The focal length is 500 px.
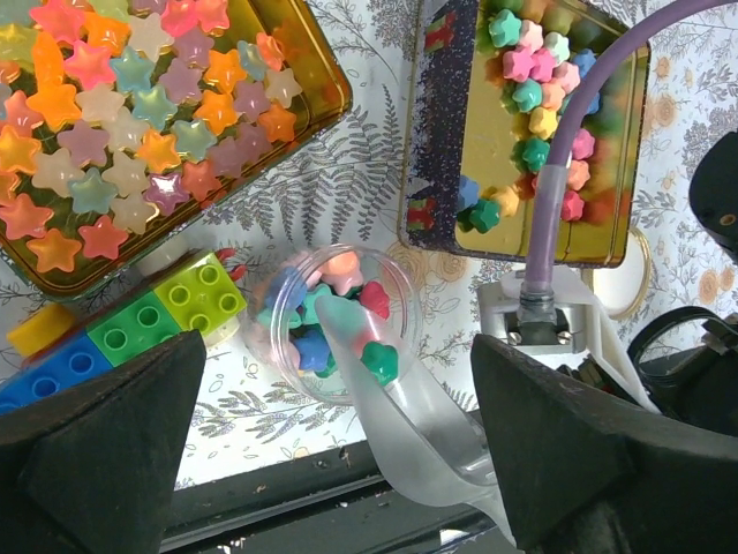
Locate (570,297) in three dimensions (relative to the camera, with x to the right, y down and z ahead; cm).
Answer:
(7.9, 0.8, 20.0)

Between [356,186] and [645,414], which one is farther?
[356,186]

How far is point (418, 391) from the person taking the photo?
0.711ft

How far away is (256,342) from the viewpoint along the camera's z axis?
268 mm

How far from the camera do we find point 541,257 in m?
0.188

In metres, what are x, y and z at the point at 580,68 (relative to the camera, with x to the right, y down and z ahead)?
(0.161, -0.159, 0.387)

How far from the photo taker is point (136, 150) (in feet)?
0.775

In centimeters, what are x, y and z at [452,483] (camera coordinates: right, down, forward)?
(3.5, 8.8, 21.2)

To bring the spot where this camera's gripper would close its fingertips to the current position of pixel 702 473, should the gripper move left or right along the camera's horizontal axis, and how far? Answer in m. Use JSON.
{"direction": "right", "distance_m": 0.048}

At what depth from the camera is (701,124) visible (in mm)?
518

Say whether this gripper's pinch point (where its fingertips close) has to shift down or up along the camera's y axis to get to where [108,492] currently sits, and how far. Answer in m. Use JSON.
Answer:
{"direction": "down", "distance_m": 0.019}

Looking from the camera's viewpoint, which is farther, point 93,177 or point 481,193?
point 481,193

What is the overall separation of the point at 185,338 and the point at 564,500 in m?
0.099

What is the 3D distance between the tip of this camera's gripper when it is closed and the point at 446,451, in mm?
98

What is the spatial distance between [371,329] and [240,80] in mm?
150

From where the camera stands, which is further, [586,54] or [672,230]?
[672,230]

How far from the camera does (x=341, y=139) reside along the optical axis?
30.5 centimetres

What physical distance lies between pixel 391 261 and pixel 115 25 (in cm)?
17.8

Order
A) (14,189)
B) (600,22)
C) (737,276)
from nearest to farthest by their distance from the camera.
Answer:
1. (14,189)
2. (600,22)
3. (737,276)

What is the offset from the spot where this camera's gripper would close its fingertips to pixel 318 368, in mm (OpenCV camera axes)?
(-18, 31, 129)

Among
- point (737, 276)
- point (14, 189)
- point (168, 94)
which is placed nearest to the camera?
point (14, 189)

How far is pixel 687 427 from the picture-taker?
0.272 ft

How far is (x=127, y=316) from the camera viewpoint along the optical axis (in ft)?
0.675

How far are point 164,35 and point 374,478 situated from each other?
1.011ft

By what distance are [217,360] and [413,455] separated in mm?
127

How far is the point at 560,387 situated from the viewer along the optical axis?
0.331 ft
